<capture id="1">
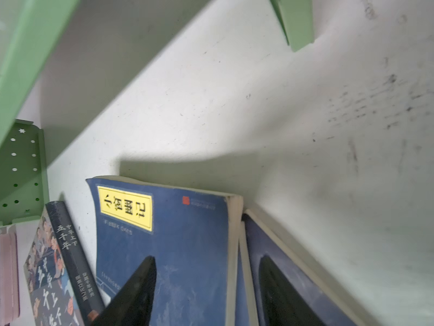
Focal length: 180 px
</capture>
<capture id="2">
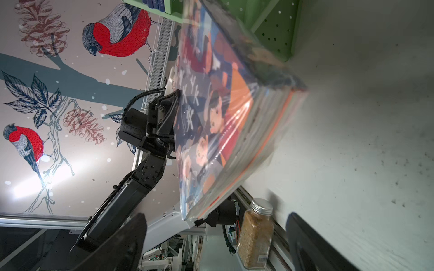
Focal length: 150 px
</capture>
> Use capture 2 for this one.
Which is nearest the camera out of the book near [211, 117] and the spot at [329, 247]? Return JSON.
{"result": "spot at [329, 247]"}
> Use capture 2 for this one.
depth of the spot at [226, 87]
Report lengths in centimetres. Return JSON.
{"result_cm": 8.6}
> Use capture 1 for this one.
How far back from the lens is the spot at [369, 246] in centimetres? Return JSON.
{"result_cm": 11.2}
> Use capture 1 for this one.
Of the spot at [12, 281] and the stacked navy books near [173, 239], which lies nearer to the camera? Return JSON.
{"result": "stacked navy books near [173, 239]"}
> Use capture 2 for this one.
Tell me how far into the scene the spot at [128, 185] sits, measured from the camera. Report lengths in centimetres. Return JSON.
{"result_cm": 34.4}
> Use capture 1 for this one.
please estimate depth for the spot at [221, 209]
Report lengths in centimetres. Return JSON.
{"result_cm": 12.2}
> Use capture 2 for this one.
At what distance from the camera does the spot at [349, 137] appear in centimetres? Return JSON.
{"result_cm": 20.0}
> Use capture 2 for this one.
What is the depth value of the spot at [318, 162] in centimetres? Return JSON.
{"result_cm": 23.5}
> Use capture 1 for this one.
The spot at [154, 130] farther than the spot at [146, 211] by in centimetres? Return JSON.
{"result_cm": 3.5}
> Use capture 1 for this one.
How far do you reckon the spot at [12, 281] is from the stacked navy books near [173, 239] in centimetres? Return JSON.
{"result_cm": 60.7}
